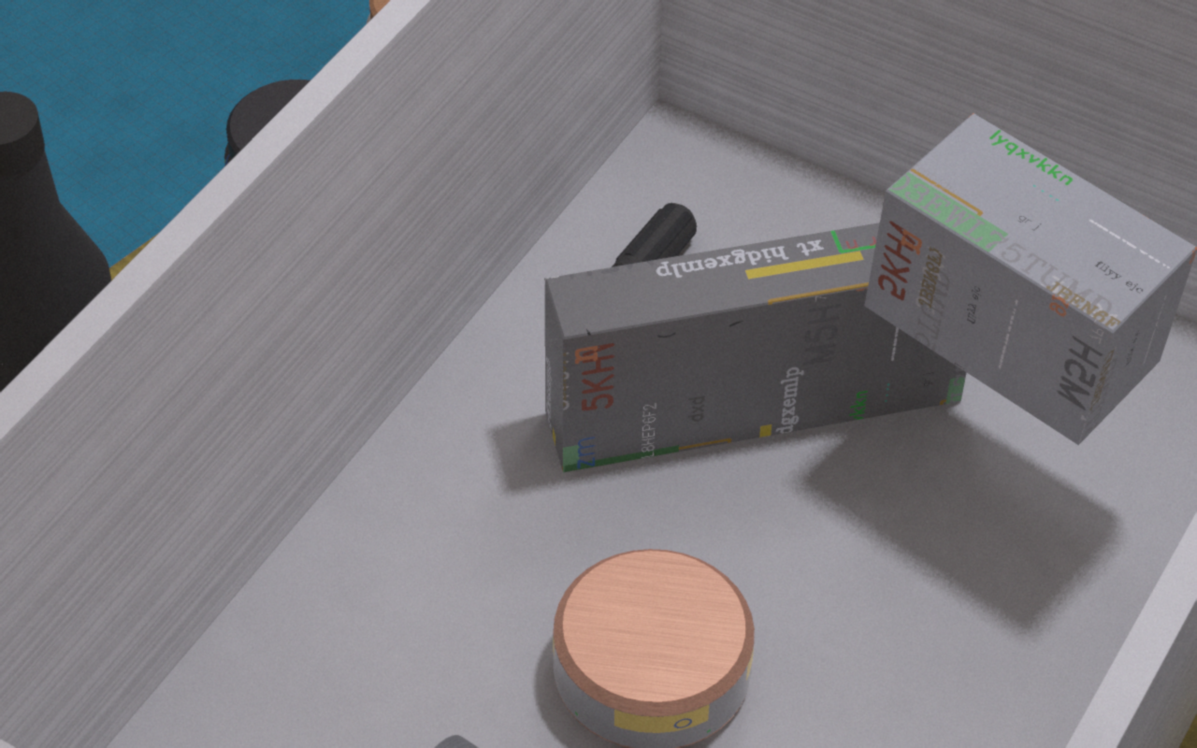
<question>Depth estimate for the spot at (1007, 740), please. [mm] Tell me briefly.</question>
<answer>1054 mm.</answer>
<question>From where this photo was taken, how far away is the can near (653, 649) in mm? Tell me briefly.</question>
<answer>About 1039 mm.</answer>
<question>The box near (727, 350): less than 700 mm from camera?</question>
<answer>No</answer>
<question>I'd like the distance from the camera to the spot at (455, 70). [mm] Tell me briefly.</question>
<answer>Maybe 1078 mm.</answer>
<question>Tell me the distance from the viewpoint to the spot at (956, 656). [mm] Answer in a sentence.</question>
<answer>I'd estimate 1081 mm.</answer>
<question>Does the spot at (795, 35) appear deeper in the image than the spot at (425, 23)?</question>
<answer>Yes</answer>
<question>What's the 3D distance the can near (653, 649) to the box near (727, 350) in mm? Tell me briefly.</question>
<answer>About 146 mm apart.</answer>
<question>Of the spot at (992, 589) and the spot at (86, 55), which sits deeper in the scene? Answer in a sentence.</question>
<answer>That would be the spot at (86, 55).</answer>
